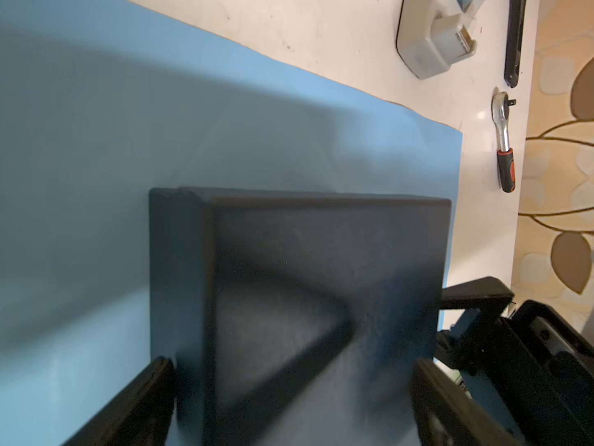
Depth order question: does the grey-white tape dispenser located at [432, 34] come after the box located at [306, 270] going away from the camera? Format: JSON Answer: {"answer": true}
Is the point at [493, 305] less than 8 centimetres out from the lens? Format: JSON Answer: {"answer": false}
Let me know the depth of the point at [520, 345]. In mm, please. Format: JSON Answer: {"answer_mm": 170}
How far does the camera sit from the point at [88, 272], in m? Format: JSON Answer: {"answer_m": 0.111}
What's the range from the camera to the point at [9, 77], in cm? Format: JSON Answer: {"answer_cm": 9.0}
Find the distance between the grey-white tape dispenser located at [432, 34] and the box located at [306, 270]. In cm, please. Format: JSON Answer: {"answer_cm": 20.8}
